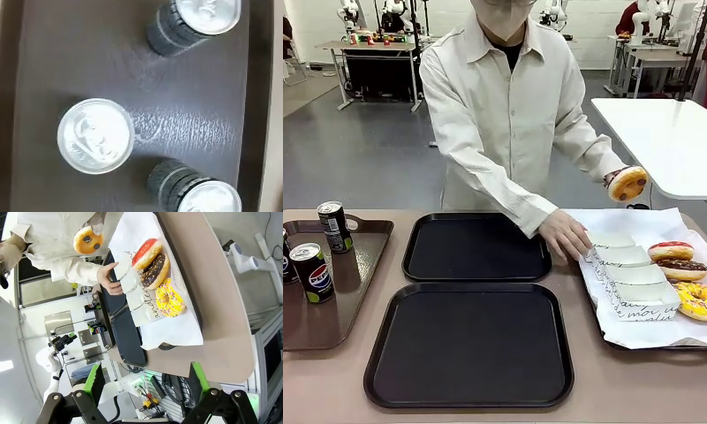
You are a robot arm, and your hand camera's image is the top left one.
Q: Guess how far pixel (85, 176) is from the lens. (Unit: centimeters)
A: roughly 35.1 cm
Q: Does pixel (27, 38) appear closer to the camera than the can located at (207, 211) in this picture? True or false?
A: false
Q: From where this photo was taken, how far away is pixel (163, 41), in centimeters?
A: roughly 31.7 cm
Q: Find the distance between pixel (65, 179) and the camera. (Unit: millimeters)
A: roughly 347 mm
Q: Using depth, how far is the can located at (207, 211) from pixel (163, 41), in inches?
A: roughly 6.1 in
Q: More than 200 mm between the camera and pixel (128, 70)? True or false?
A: true
